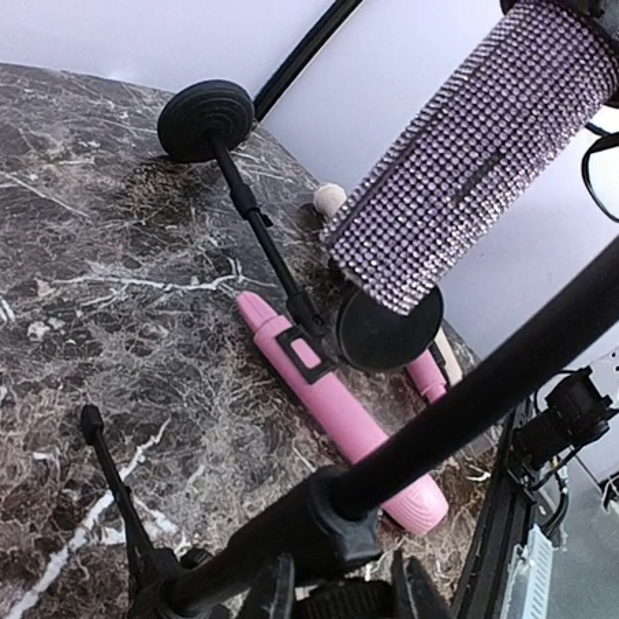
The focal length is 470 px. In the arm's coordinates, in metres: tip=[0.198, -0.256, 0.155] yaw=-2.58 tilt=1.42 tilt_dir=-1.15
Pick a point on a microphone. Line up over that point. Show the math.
Microphone: at (549, 67)
Spot straight below the gripper: (344, 578)
Offset right in the image ≈ -0.021 m, after correcting for the viewing angle (in raw pixels, the point is right of the landing spot)
Offset up in the image ≈ 0.076 m
Image right, in the arm's axes = (cos(yaw), sin(yaw)) = (cos(-2.58), sin(-2.58)) = (-0.846, -0.533)
Image up, in the arm's axes = (-sin(yaw), cos(yaw)) = (0.533, -0.846)
Move = offset right · image right + offset up · image up = -0.021 · (-0.846, -0.533) + 0.076 · (0.533, -0.846) = (0.058, -0.053) m
New position = tip + move = (0.198, -0.256) + (0.058, -0.053) = (0.256, -0.309) m
Length of the move = √(0.058² + (-0.053)²) = 0.079 m
Lined up to begin with (within 0.02 m)? 0.079 ≥ 0.02, so no
